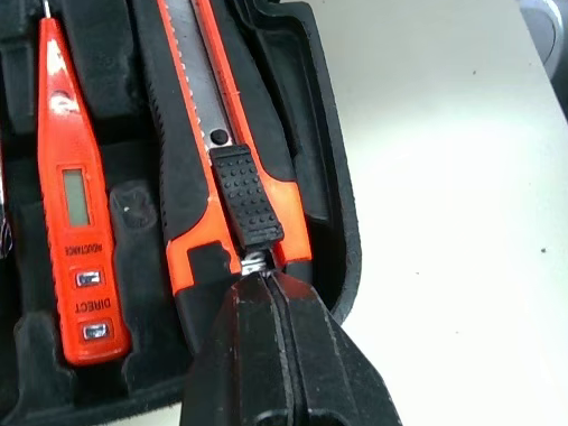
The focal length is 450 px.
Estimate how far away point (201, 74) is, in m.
0.13
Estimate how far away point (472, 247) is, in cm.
14.5
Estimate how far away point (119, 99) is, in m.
0.13
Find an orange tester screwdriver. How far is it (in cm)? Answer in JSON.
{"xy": [94, 333], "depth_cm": 11.1}
